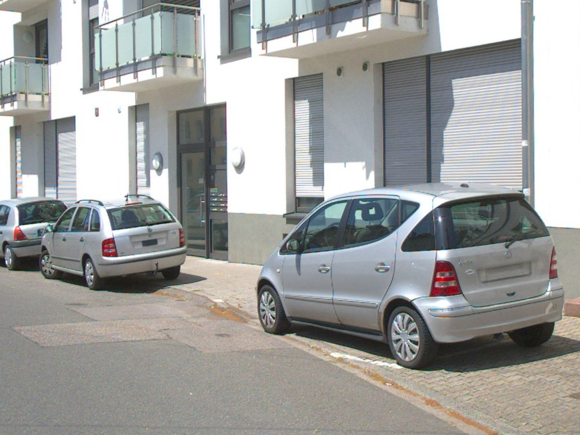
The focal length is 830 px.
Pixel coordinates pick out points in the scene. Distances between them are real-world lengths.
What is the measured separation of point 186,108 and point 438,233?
11634mm

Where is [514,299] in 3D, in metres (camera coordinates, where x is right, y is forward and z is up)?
(2.00, 7.45, -0.70)

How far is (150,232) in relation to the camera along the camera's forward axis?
45.4 ft

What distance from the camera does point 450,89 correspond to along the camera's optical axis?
40.1 ft

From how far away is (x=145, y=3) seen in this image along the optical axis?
64.6ft

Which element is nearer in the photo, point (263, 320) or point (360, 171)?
point (263, 320)

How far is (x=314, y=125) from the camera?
14.7 m

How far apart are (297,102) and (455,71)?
12.3 ft

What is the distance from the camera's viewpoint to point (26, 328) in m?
9.85

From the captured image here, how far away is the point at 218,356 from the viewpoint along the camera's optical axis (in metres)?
8.10

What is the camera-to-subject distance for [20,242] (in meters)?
17.5

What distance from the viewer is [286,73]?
1497cm

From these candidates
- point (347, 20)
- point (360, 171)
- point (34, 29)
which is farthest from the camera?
point (34, 29)

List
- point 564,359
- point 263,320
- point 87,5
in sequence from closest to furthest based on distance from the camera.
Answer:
point 564,359, point 263,320, point 87,5

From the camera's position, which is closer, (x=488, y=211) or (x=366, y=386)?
(x=366, y=386)

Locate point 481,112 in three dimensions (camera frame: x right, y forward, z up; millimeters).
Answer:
(2718, 11799, 1424)

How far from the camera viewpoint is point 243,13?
16698mm

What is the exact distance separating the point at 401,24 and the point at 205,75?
249 inches

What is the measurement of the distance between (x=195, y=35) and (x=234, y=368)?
35.2ft

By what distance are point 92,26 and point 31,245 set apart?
718cm

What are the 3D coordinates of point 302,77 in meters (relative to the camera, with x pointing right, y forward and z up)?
(0.22, 14.95, 2.41)

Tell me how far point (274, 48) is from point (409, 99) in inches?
95.6
